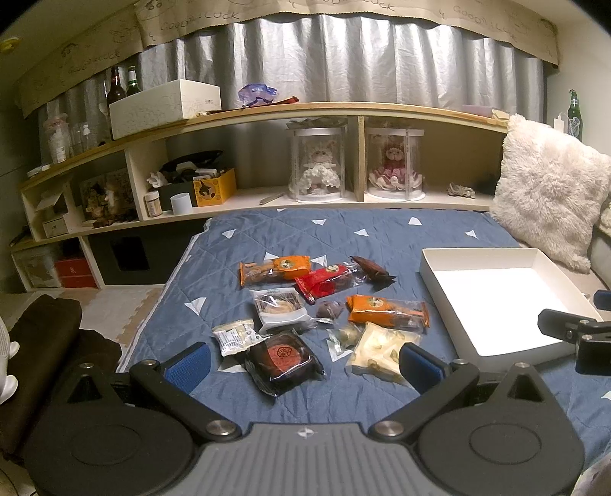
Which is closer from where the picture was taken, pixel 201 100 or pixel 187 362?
pixel 187 362

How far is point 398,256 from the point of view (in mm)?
564

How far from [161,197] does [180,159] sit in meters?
0.14

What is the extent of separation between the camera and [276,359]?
0.33 meters

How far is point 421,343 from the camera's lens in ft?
1.26

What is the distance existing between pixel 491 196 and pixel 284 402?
971mm

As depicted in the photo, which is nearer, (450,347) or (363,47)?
(450,347)

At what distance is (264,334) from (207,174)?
62.8 cm

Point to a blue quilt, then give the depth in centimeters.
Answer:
(266, 236), 63.2 centimeters

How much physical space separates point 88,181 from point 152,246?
0.53 metres

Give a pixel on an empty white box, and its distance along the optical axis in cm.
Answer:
(493, 263), 51.1 cm

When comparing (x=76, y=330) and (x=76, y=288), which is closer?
(x=76, y=330)

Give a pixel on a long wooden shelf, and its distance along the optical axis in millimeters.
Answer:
(344,111), 634 millimeters

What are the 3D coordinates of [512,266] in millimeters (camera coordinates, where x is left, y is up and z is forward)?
(-462, 27, 511)

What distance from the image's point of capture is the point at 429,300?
0.47 metres

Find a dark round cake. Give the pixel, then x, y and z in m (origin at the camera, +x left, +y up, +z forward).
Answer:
[282, 357], at (0.027, -0.095, 0.334)

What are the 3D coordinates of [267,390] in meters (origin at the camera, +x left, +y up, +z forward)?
(0.042, -0.128, 0.307)

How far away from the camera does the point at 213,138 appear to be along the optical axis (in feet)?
3.10

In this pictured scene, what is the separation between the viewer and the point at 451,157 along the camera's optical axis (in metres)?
0.90

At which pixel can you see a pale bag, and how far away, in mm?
(382, 344), 362 mm

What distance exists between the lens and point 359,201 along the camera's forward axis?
774 mm

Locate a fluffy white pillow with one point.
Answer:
(550,186)

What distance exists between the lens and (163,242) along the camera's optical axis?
873mm
